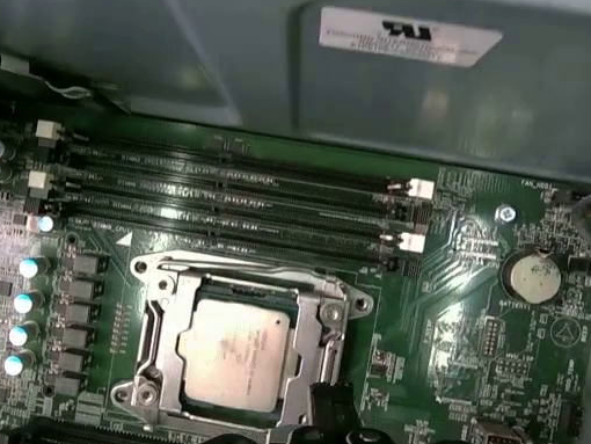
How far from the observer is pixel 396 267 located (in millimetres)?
184

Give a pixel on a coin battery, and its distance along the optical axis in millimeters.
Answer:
[532,276], 185 millimeters

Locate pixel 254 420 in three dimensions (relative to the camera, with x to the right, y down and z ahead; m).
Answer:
(-0.017, 0.082, 0.189)

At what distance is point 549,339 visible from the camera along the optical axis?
0.630 ft

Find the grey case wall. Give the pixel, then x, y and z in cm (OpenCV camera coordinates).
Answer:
(256, 37), at (-0.8, -3.8, 9.4)

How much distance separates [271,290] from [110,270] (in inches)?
2.73

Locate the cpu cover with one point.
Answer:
(311, 333)

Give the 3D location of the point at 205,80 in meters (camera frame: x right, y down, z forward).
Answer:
(-0.027, -0.042, 0.135)

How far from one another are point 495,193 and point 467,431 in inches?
3.92

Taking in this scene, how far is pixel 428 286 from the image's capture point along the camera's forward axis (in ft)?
0.629

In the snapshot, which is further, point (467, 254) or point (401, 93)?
point (467, 254)

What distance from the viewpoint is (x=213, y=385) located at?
0.185 m

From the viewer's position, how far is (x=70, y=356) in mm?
186

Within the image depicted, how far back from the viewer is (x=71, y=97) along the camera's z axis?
0.175 meters

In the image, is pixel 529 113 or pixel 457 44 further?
pixel 529 113

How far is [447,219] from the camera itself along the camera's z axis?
19.2cm

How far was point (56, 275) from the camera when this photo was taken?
0.192 metres

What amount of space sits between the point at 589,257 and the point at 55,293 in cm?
22.4

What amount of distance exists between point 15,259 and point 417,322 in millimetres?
173

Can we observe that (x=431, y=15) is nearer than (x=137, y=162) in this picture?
Yes
